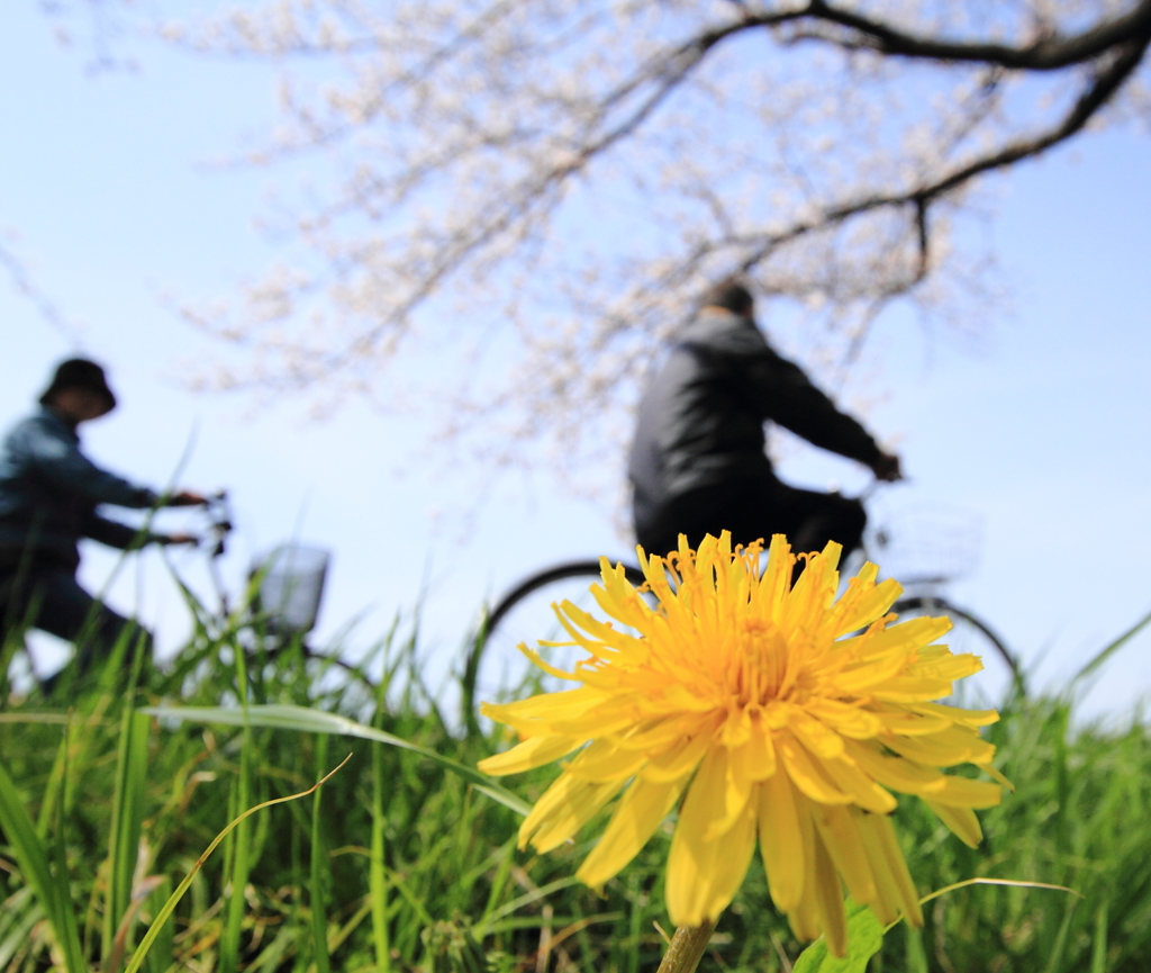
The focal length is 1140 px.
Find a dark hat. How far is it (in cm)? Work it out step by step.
Position in the image: (80, 380)
Edges: (52, 378), (107, 383)
Size in pixels = √((107 − 52)² + (383 − 378)²) = 55 px
Real size ≈ 20.0 cm
Distance = focal length × real size / size in pixels = 1140 × 20.0 / 55 = 414.5 cm
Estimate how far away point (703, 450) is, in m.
3.68
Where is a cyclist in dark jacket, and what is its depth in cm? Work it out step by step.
Position in the image: (730, 440)
Edges: (679, 334), (801, 548)
Size in pixels = √((801 − 679)² + (548 − 334)²) = 246 px
Real size ≈ 80.3 cm
Distance = focal length × real size / size in pixels = 1140 × 80.3 / 246 = 372.1 cm
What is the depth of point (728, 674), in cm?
137.8
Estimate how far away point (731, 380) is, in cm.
370.9
